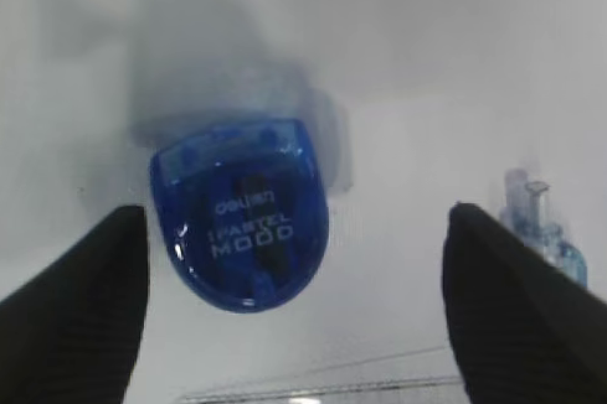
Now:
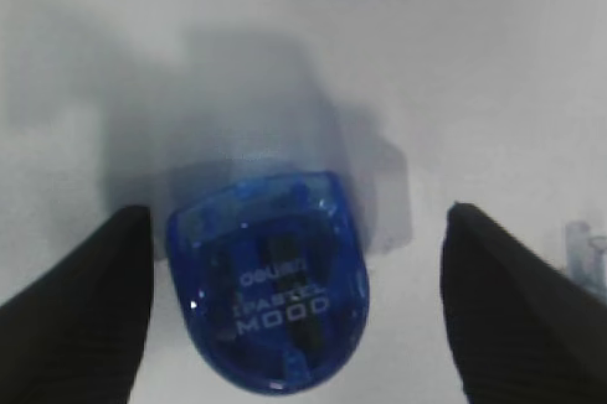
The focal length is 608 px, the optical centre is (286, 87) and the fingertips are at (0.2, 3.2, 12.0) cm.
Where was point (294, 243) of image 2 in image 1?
[264, 179]
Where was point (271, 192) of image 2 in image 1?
[243, 136]
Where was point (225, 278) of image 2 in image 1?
[201, 207]
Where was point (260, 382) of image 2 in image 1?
[232, 300]
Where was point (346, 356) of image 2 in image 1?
[308, 278]
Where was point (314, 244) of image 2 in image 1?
[281, 183]
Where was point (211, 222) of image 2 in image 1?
[189, 161]
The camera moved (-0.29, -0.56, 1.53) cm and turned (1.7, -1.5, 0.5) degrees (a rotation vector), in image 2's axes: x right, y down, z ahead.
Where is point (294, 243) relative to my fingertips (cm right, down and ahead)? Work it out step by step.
Match in image 1: (264, 179)
Lens distortion: small
With the camera's turn undone = (264, 179) rotated by (-1.7, 1.5, -0.5) degrees = (281, 198)
Parallax in y = 198 - 243 = -45 px
Pixels from centre = 198 - 87 = 111 px
Depth = (focal length × move down - pixels from centre × move ahead) / parallax = (608 × (-0.56) - 111 × 1.53) / (-45) = (-340.48 - 169.83) / (-45) = -510.31 / (-45) = 11.3 cm
Right of the camera = (x - centre x) × depth / focal length = (294 - 286) × 11.3 / 608 = 0.1 cm
Down from the camera = (y - centre y) × depth / focal length = (243 - 87) × 11.3 / 608 = 2.9 cm
From the fingertips = (right, down, depth) - fingertips = (0.1, 2.9, 11.3) - (0.2, 3.2, 12.0) = (-0.1, -0.3, -0.7) cm
Between the fingers? yes
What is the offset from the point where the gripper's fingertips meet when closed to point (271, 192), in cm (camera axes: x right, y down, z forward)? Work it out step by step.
Match in image 1: (243, 136)
Lens distortion: small
With the camera's turn undone = (243, 136) rotated by (-1.7, 1.5, -0.5) degrees = (259, 154)
Parallax in y = 154 - 192 = -38 px
Pixels from centre = 154 - 87 = 67 px
Depth = (focal length × move down - pixels from centre × move ahead) / parallax = (608 × (-0.56) - 67 × 1.53) / (-38) = (-340.48 - 102.51) / (-38) = -442.99 / (-38) = 11.7 cm
Right of the camera = (x - centre x) × depth / focal length = (271 - 286) × 11.7 / 608 = -0.3 cm
Down from the camera = (y - centre y) × depth / focal length = (192 - 87) × 11.7 / 608 = 2.0 cm
From the fingertips = (right, down, depth) - fingertips = (-0.3, 2.0, 11.7) - (0.2, 3.2, 12.0) = (-0.5, -1.2, -0.3) cm
Between the fingers? maybe
